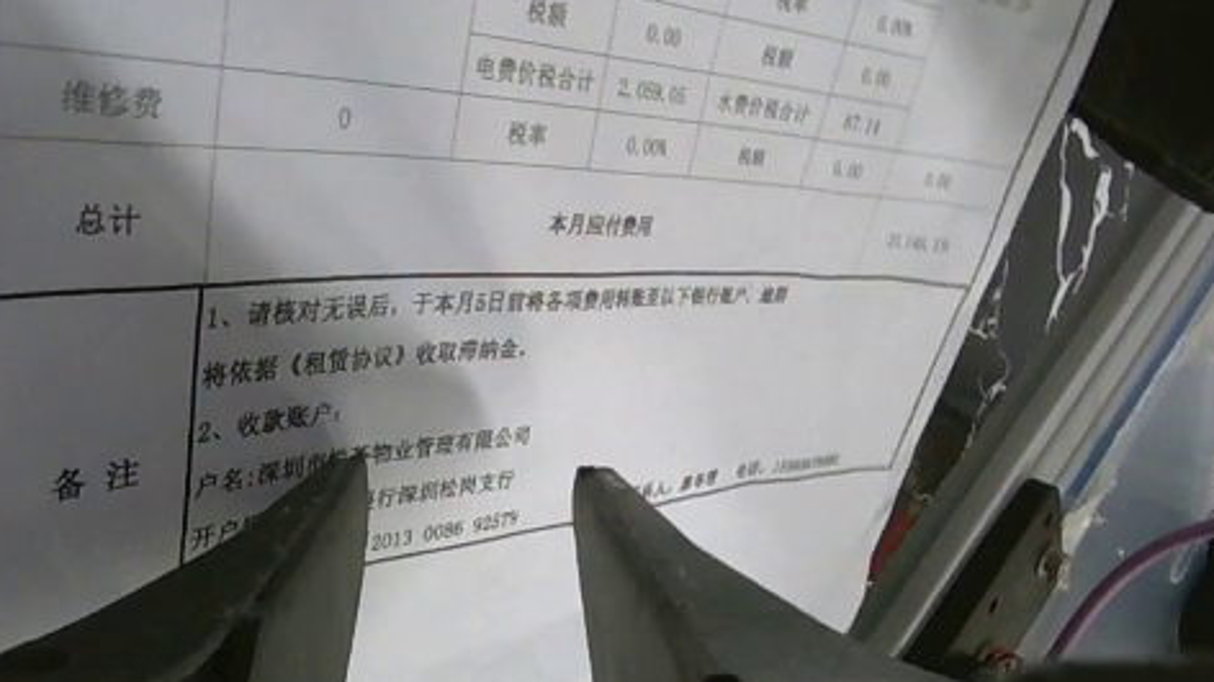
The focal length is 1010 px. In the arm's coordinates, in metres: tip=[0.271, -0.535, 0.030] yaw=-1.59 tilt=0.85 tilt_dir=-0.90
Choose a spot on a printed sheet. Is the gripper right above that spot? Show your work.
Printed sheet: pixel (497, 114)
Where the gripper would land: (417, 459)
Gap right in the image ≈ 0.013 m
Gap up in the image ≈ 0.052 m
Image right, in the arm's axes = (cos(yaw), sin(yaw)) = (cos(-1.59), sin(-1.59)) = (-0.019, -1.000)
Image up, in the arm's axes = (-sin(yaw), cos(yaw)) = (1.000, -0.019)
Move = gap right × image right + gap up × image up = 0.013 × (-0.019, -1.000) + 0.052 × (1.000, -0.019) = (0.052, -0.014) m
New position = tip + move = (0.271, -0.535) + (0.052, -0.014) = (0.323, -0.549) m
Distance to move = √(0.052² + (-0.014)²) = 0.054 m
Lined up (within 0.02 m)? 0.054 ≥ 0.02, so no
